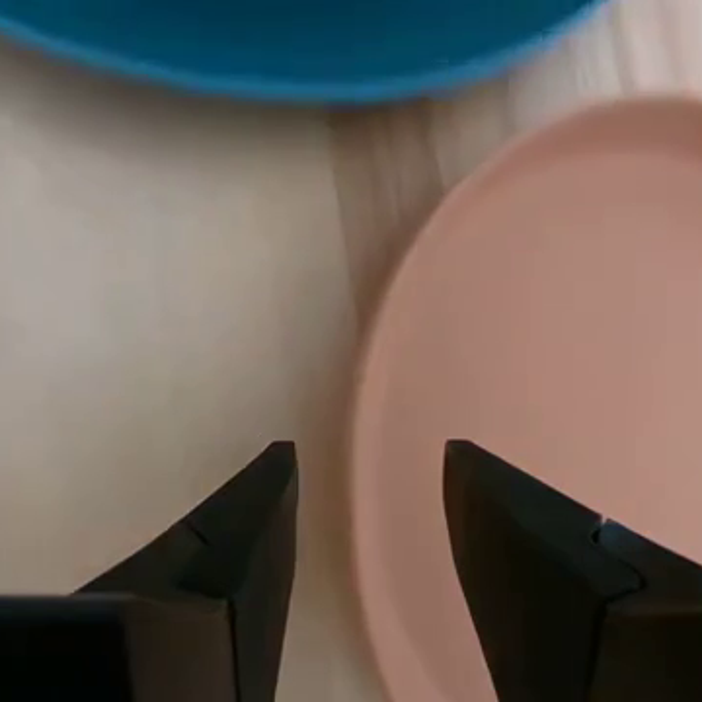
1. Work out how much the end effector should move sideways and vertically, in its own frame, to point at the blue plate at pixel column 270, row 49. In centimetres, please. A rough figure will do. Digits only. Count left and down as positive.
(2, -7)
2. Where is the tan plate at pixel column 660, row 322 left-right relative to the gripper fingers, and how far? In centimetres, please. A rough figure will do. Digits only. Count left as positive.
-8
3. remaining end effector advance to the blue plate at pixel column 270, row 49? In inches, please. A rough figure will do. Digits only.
2
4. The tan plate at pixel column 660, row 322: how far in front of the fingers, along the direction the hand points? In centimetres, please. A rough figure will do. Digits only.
7
